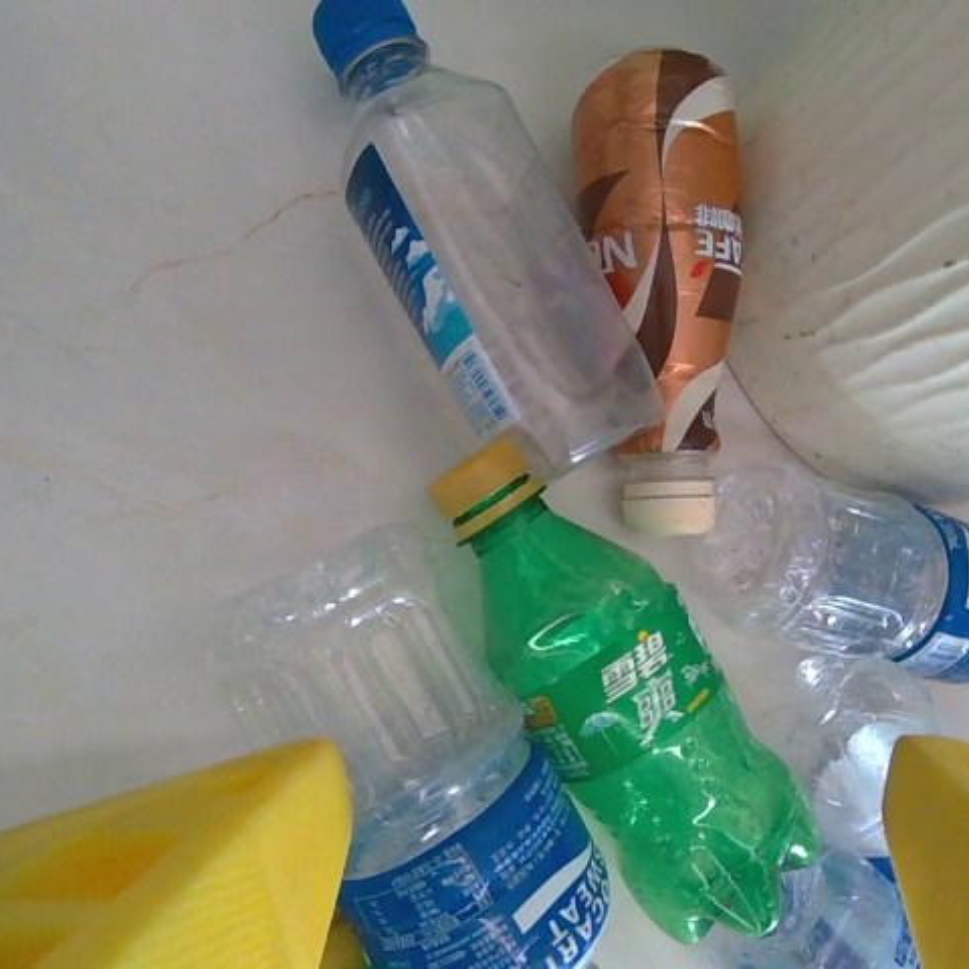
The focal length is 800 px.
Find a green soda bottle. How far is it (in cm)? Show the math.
Location: (594, 644)
Opposite edges: (477, 455), (768, 930)
Size in pixels = √((768 − 477)² + (930 − 455)²) = 557 px
True size ≈ 16.4 cm
Depth = focal length × true size ÷ size in pixels = 800 × 16.4 ÷ 557 = 23.6 cm
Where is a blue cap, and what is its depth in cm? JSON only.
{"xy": [352, 29], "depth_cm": 23.8}
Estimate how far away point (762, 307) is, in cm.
29.9
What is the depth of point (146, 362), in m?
0.230
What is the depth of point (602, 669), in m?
0.220
